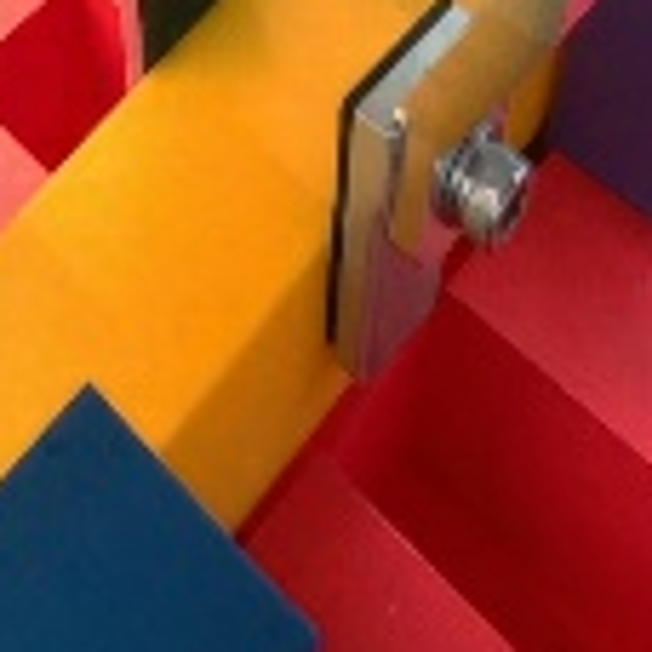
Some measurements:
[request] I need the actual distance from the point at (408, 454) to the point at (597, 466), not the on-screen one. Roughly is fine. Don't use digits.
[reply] Forty-nine millimetres.
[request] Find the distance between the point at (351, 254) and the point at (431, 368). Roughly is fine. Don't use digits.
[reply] Fifty-three millimetres.
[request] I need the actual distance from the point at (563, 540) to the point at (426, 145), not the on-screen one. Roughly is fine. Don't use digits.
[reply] Seventy-nine millimetres.
